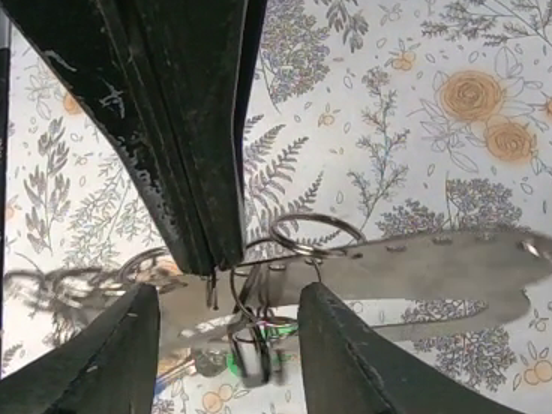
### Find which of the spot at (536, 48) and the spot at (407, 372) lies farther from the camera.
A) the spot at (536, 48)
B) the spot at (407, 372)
A

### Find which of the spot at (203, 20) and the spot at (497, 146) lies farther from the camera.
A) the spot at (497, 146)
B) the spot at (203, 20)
A

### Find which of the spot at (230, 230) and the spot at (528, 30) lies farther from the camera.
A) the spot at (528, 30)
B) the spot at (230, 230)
A

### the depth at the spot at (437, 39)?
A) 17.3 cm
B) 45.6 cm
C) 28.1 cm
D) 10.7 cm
B

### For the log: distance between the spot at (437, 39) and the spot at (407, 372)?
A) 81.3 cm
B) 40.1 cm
B

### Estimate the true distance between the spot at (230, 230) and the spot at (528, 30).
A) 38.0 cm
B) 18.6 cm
A

